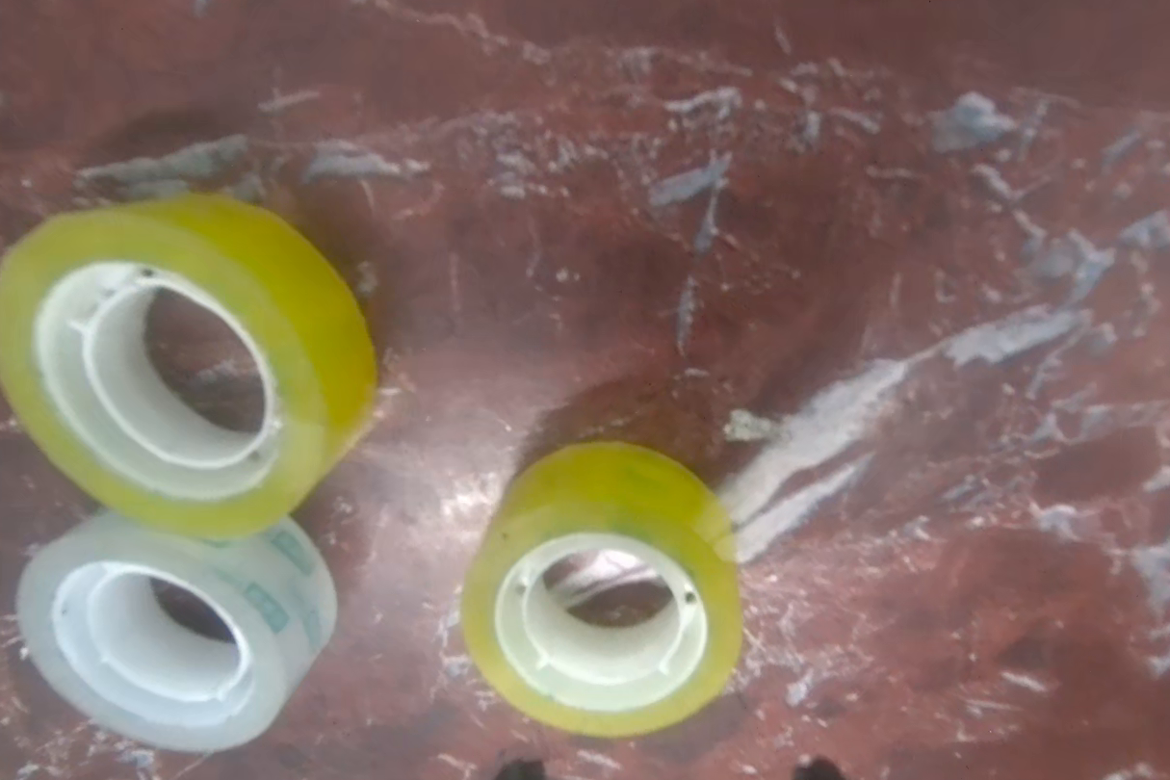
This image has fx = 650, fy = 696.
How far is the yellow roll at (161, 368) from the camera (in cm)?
9.9
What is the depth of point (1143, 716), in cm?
13.9
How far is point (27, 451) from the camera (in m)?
0.122
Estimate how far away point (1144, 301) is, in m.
0.104
